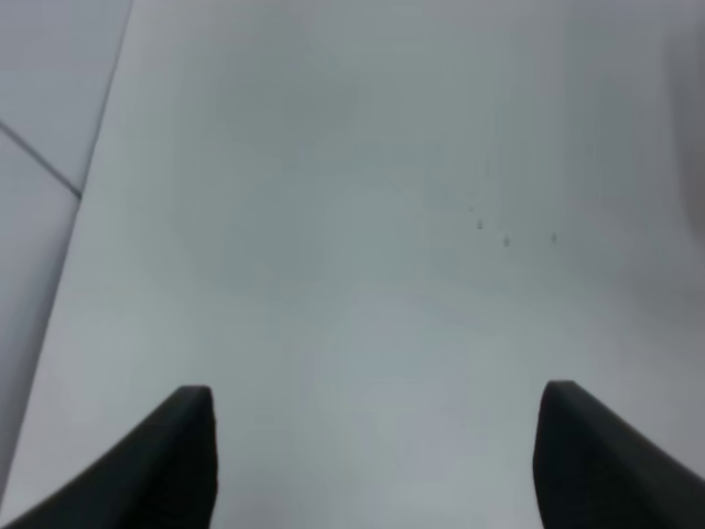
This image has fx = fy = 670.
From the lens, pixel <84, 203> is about 54 cm away.
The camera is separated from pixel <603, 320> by 46 cm.
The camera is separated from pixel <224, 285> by 50 cm.
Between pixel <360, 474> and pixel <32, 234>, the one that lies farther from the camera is pixel <32, 234>.
